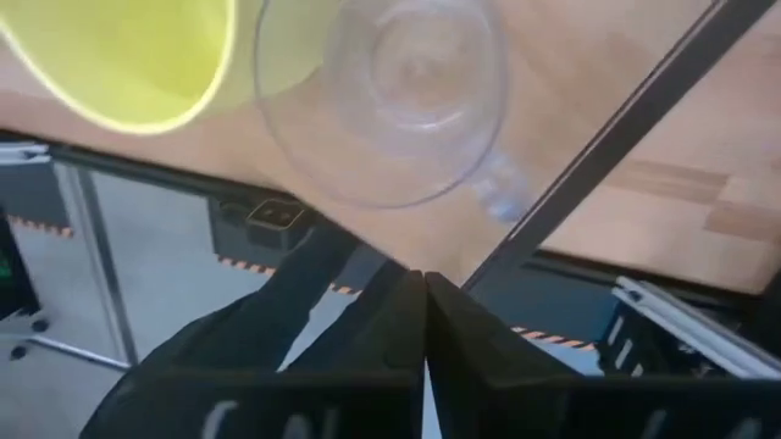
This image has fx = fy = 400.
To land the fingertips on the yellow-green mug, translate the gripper 10.2 cm left, 5.9 cm up and 6.4 cm forward.
